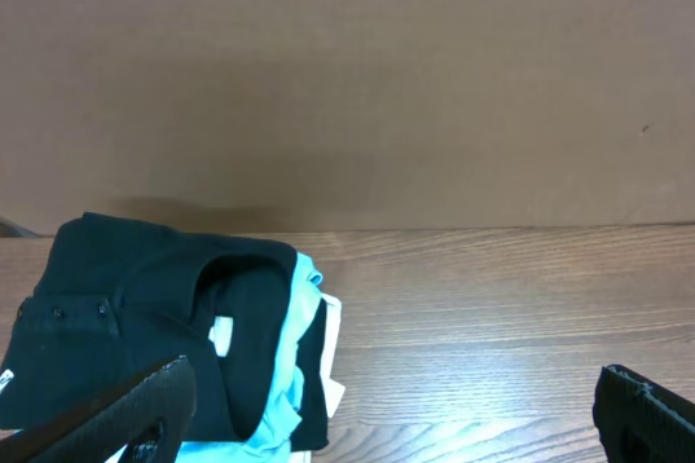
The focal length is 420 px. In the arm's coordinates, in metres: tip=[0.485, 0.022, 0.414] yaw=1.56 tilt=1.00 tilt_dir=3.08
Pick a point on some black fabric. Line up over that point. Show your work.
Black fabric: pixel (113, 316)
Spot straight below the gripper: (365, 462)
Error right in the picture ≈ -0.203 m
Error up in the picture ≈ 0.090 m
Picture right, in the arm's axes = (cos(yaw), sin(yaw)) = (cos(1.56), sin(1.56)) = (0.011, 1.000)
Picture up, in the arm's axes = (-sin(yaw), cos(yaw)) = (-1.000, 0.011)
Move = error right · picture right + error up · picture up = -0.203 · (0.011, 1.000) + 0.090 · (-1.000, 0.011) = (-0.092, -0.202) m
Target = tip + move = (0.485, 0.022) + (-0.092, -0.202) = (0.393, -0.180) m
Distance to move = √((-0.092)² + (-0.202)²) = 0.222 m
Lined up to begin with (within 0.02 m)? 0.222 ≥ 0.02, so no
